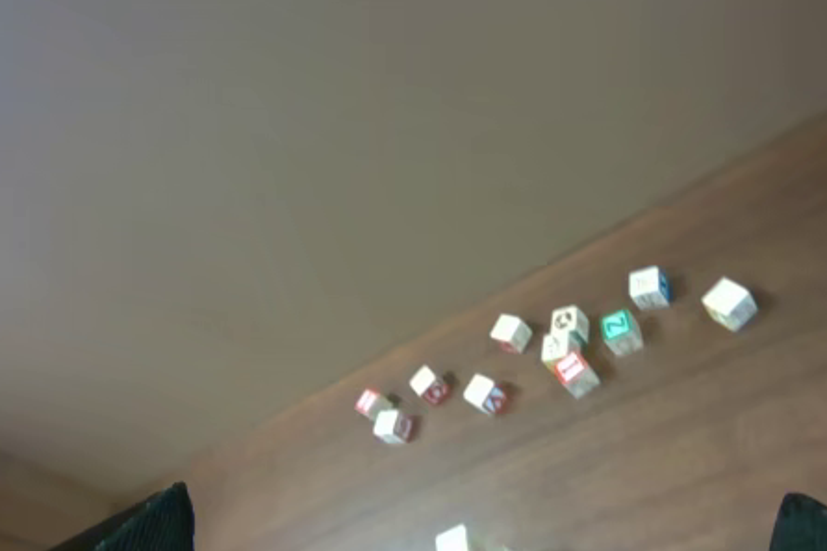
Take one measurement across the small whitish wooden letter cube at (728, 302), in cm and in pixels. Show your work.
Actual size ≈ 4.1 cm
Endpoints: (713, 287), (746, 320)
Size in the image = sqrt((746 - 713)^2 + (320 - 287)^2) = 47 px
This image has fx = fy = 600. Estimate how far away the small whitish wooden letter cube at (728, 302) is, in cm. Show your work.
Depth = focal length * actual size / size in the image = 600 * 4.1 / 47 = 52.3 cm
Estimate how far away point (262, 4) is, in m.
0.522
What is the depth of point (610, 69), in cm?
59.1
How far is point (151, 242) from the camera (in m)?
0.686
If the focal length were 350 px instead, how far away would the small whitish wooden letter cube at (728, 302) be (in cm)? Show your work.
Depth = focal length * actual size / size in the image = 350 * 4.1 / 47 = 30.5 cm
